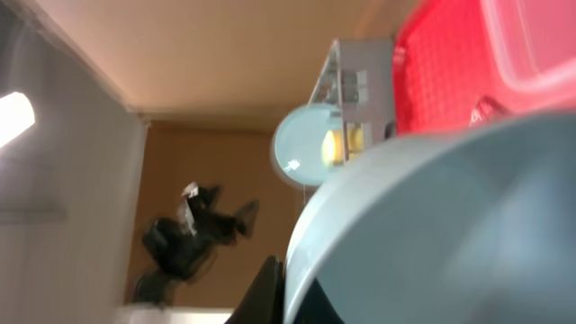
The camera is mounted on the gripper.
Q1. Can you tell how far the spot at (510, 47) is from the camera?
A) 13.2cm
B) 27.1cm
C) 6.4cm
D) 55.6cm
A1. B

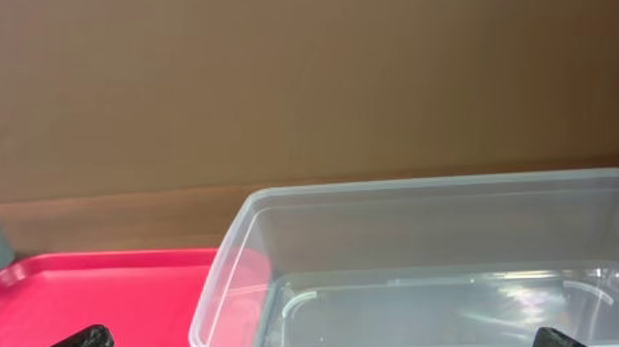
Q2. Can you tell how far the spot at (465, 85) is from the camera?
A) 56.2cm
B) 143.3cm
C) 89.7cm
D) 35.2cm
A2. A

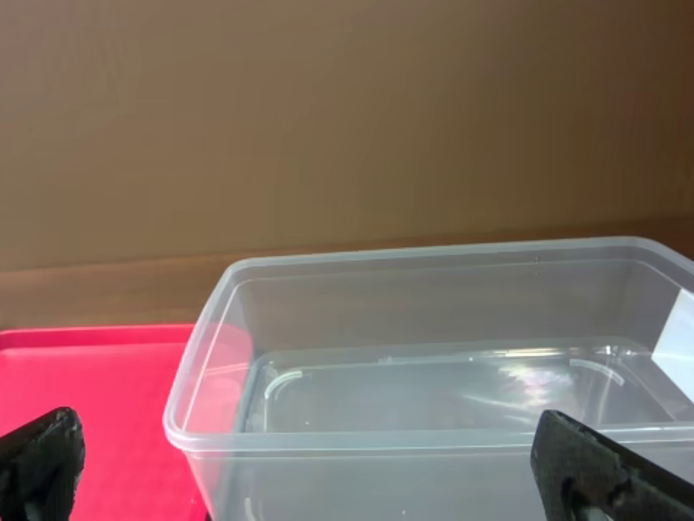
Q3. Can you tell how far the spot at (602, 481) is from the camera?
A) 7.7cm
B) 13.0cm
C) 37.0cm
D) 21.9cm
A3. A

